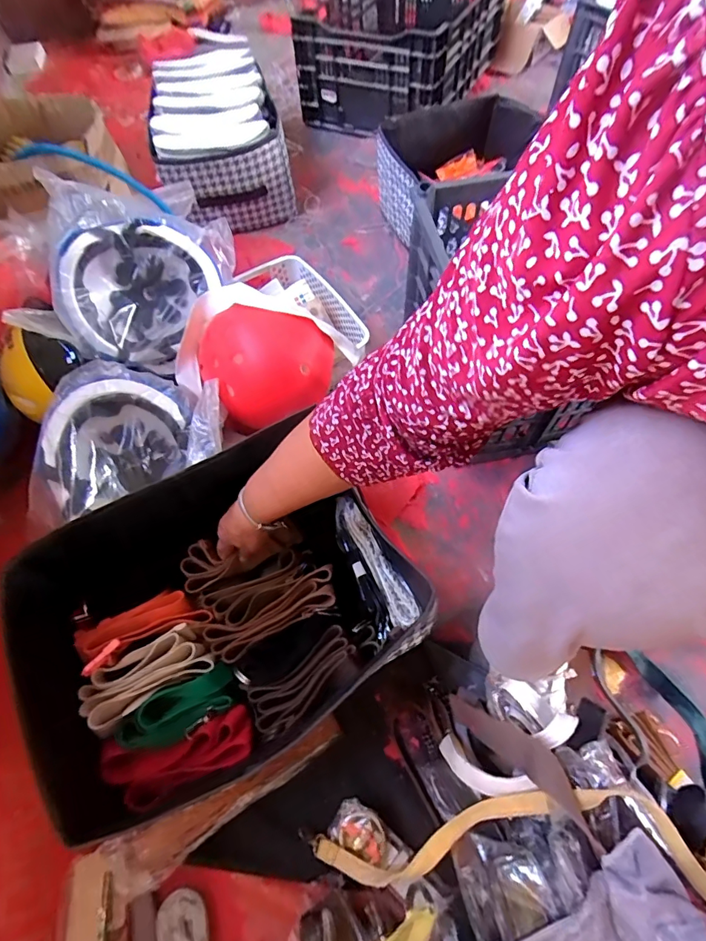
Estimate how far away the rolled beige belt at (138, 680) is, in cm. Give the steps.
Edges: (80, 715), (198, 638)
Real size ≈ 16.7 cm
Size in the image = √((198 − 80)² + (715 − 638)²) = 141 px
Focal length ≈ 440 px
Depth = focal length × real size ÷ size in the image = 440 × 16.7 ÷ 141 = 52.1 cm
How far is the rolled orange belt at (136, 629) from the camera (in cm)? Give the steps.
Edges: (81, 674), (206, 613)
Real size ≈ 17.3 cm
Size in the image = √((206 − 81)² + (674 − 613)²) = 139 px
Depth = focal length × real size ÷ size in the image = 440 × 17.3 ÷ 139 = 54.8 cm
